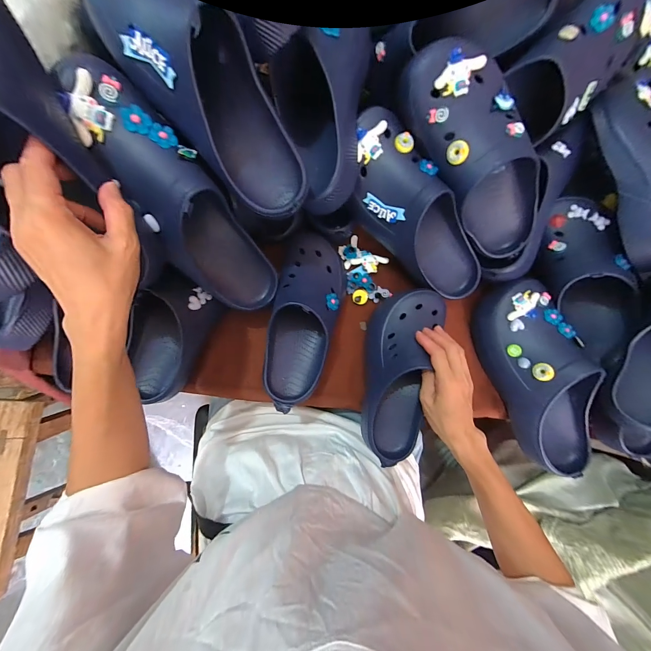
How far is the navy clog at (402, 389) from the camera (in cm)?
41.9
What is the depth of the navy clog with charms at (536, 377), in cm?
42.9
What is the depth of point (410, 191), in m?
0.36
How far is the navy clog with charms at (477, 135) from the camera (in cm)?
37.3
